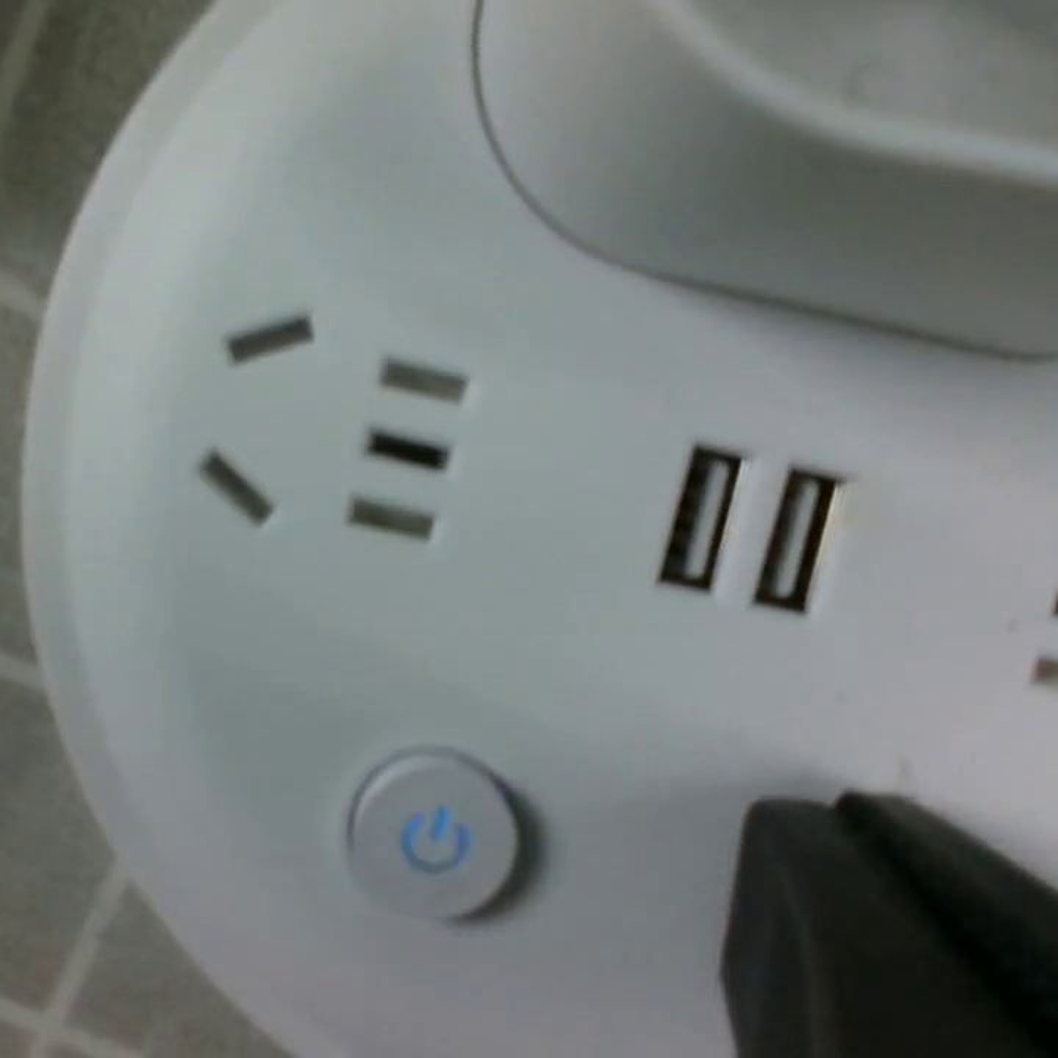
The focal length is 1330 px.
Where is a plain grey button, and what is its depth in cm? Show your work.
Location: (431, 817)
Edge pixels: (350, 821), (517, 846)
Span in pixels = sqrt((517 - 350)^2 + (846 - 821)^2) = 169 px
True span ≈ 1.5 cm
Distance = focal length * true span / span in pixels = 1330 * 1.5 / 169 = 11.8 cm
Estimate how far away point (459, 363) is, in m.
0.116
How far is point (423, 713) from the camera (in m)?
0.120
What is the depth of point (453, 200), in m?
0.115
